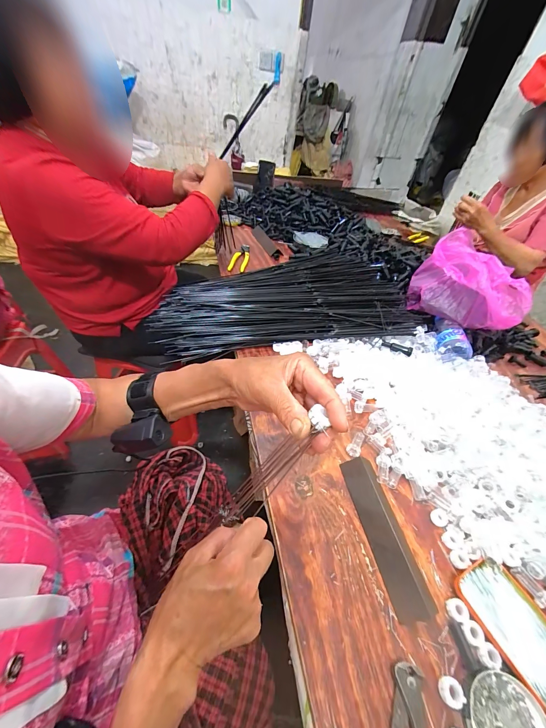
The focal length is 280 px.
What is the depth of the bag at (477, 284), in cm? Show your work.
Opposite edges: (425, 259), (515, 326)
Actual size parallel to the image plane ≈ 27.9 cm
Apparent size = √((515 - 425)² + (326 - 259)²) = 112 px
Distance = focal length × actual size / apparent size = 280 × 27.9 / 112 = 69.8 cm
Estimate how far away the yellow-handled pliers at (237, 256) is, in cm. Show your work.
Opposite edges: (243, 245), (231, 272)
Actual size parallel to the image plane ≈ 9.3 cm
Apparent size = √((243 - 231)² + (272 - 245)²) = 30 px
Distance = focal length × actual size / apparent size = 280 × 9.3 / 30 = 86.8 cm
